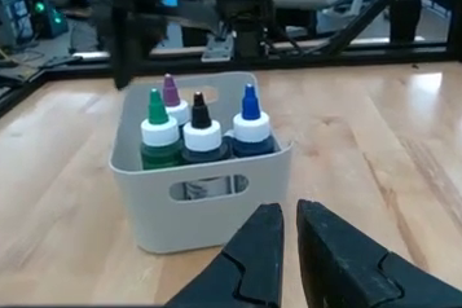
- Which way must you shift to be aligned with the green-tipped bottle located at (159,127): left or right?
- Left
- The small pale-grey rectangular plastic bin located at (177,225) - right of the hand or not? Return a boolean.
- False
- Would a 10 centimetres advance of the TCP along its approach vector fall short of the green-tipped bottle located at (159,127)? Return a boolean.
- True
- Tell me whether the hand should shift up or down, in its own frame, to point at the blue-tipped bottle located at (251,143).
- Down
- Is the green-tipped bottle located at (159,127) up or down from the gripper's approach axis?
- Down
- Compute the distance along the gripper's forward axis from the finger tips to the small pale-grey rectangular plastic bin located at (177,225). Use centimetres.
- 17.1 centimetres
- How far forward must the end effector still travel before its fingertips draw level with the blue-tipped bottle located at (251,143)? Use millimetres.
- 184 millimetres
